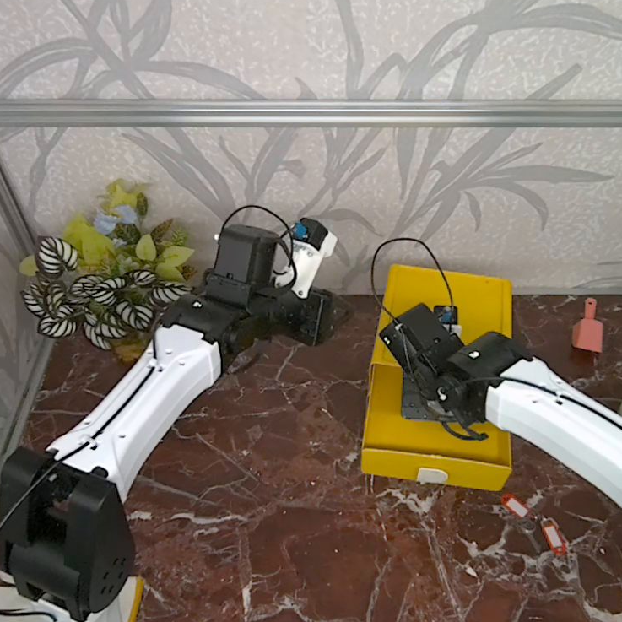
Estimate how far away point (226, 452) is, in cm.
100.2
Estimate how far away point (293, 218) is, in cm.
114.1
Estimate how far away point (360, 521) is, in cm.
93.1
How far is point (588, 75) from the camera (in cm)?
93.9
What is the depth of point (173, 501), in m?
0.956
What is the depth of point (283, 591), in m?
0.868
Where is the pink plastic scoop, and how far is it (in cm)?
(587, 333), 115.6 cm
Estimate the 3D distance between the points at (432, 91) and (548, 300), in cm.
49.3
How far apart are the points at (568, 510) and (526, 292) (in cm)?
47.7
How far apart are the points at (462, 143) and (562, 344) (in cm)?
41.6
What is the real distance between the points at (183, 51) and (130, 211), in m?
0.257
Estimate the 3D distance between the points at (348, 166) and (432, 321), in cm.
48.2
